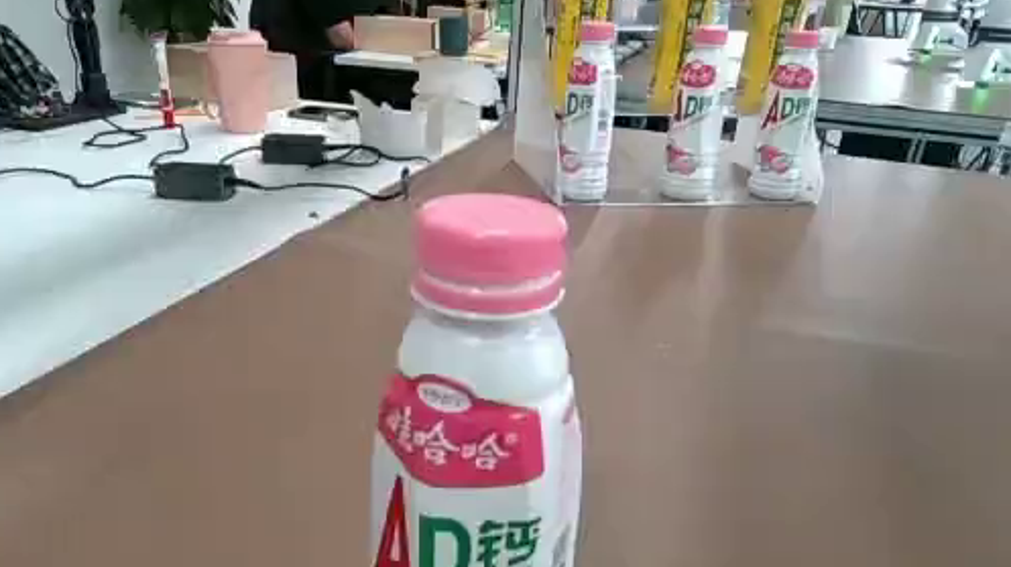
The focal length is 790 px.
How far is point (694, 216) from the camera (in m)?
0.918
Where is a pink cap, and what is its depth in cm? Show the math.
Pixel: (491, 250)
Edges: (418, 252), (567, 257)
Size in the image = sqrt((567 - 418)^2 + (257 - 252)^2) = 149 px
Real size ≈ 3.8 cm
Distance from the camera = focal length * real size / size in the image = 790 * 3.8 / 149 = 20.1 cm
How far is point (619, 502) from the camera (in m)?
0.430
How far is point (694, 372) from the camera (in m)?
0.569
